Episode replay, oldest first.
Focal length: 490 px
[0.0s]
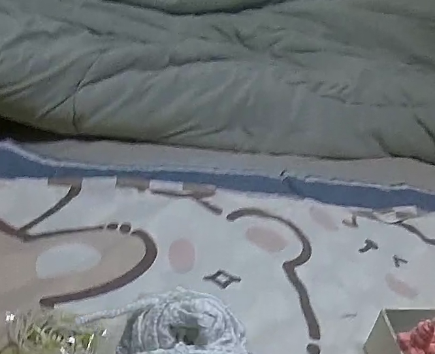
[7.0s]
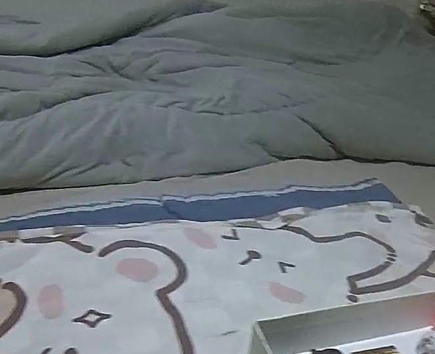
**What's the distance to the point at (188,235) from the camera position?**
60.6 cm.

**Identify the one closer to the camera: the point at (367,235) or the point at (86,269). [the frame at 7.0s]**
The point at (86,269).

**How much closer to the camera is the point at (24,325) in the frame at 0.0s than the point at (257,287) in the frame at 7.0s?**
19.1 cm.

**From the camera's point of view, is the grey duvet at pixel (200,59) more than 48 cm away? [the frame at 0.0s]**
Yep.

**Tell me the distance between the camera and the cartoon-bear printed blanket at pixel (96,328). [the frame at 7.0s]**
43.7 cm.

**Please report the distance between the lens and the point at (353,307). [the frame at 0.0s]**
48.4 cm.

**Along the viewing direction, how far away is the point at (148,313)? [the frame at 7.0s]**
46.7 cm.

